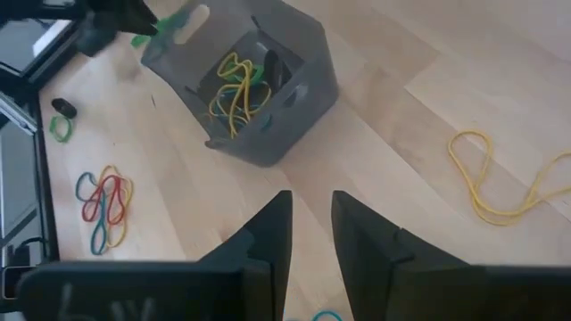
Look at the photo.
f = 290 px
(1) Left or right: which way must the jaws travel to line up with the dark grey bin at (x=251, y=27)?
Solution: left
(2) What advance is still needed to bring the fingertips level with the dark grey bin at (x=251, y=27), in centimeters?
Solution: 31.8 cm
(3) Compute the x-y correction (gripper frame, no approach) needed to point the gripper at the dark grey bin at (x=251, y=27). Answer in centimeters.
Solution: left 5.4 cm; up 8.5 cm
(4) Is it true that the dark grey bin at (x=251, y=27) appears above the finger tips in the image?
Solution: yes
